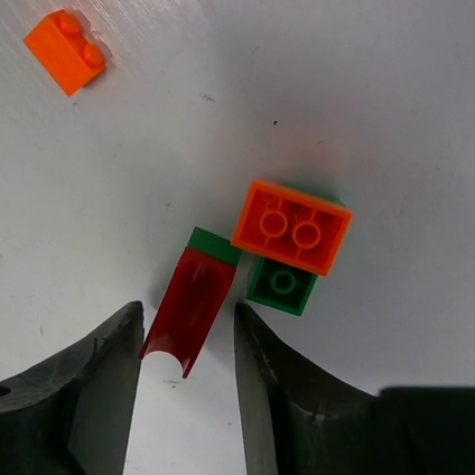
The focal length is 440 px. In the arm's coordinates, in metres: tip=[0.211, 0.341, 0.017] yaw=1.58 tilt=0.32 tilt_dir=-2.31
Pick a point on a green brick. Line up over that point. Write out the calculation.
Green brick: at (281, 287)
Going straight down, the gripper lands at: (187, 313)
Offset right in the image ≈ 0.030 m
Offset up in the image ≈ 0.029 m
Image right, in the arm's axes = (cos(yaw), sin(yaw)) = (cos(1.58), sin(1.58)) = (-0.009, 1.000)
Image up, in the arm's axes = (-sin(yaw), cos(yaw)) = (-1.000, -0.009)
Move = offset right * image right + offset up * image up = 0.030 * (-0.009, 1.000) + 0.029 * (-1.000, -0.009) = (-0.029, 0.030) m
Goal = tip + move = (0.211, 0.341) + (-0.029, 0.030) = (0.182, 0.371) m
Distance to move = sqrt((-0.029)^2 + 0.030^2) = 0.042 m
Lined up before the move (within 0.02 m)? 0.042 >= 0.02, so no
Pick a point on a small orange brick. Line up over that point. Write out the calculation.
Small orange brick: at (65, 49)
Going straight down, the gripper lands at: (187, 313)
Offset right in the image ≈ -0.026 m
Offset up in the image ≈ 0.083 m
Image right, in the arm's axes = (cos(yaw), sin(yaw)) = (cos(1.58), sin(1.58)) = (-0.009, 1.000)
Image up, in the arm's axes = (-sin(yaw), cos(yaw)) = (-1.000, -0.009)
Move = offset right * image right + offset up * image up = -0.026 * (-0.009, 1.000) + 0.083 * (-1.000, -0.009) = (-0.083, -0.027) m
Goal = tip + move = (0.211, 0.341) + (-0.083, -0.027) = (0.128, 0.314) m
Distance to move = sqrt((-0.083)^2 + (-0.027)^2) = 0.087 m
Lined up before the move (within 0.02 m)? 0.087 >= 0.02, so no
